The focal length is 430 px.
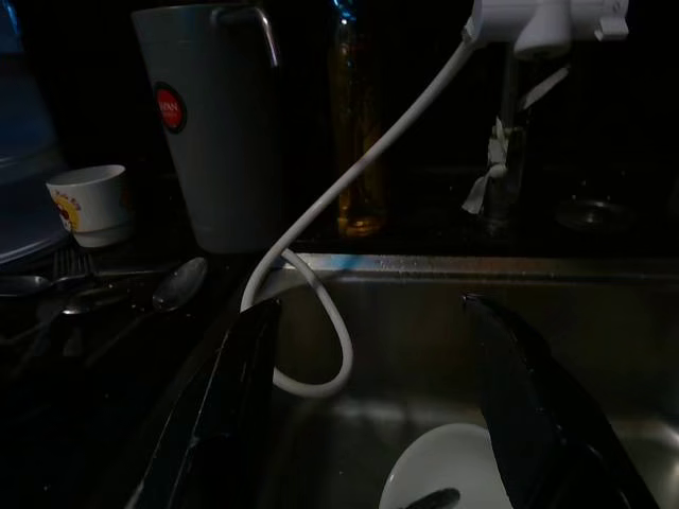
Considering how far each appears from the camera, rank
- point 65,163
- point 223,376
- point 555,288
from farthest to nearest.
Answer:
point 65,163, point 555,288, point 223,376

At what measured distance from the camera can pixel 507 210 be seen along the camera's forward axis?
45.2cm

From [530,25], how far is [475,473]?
374mm

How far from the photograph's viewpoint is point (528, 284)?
0.426 metres

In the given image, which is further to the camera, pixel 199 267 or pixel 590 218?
pixel 590 218

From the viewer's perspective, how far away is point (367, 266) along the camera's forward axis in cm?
46.0

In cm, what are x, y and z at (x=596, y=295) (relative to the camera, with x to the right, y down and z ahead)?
(25.2, 4.7, 41.7)

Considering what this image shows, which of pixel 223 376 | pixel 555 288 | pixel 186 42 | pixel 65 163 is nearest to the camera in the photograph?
pixel 223 376

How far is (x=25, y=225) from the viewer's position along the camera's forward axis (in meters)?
0.473

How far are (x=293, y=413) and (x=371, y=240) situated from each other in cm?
21.4

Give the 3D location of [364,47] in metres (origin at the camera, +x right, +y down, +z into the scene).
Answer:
(0.023, -0.185, 0.395)

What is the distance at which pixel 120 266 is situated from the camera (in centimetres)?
44.4

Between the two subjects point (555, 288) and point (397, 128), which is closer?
point (397, 128)

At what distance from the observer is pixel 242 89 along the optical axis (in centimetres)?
38.5

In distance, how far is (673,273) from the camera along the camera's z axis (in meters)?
0.408

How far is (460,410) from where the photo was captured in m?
0.483

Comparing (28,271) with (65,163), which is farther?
(65,163)

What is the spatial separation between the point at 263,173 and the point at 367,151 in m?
0.110

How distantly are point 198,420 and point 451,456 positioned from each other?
40.2 cm

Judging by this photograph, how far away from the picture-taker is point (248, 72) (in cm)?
38.2

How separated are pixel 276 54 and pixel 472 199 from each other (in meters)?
0.254

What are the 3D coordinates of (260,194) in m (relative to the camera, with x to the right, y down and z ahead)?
(-0.080, -0.054, 0.434)

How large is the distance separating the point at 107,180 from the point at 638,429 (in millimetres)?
632
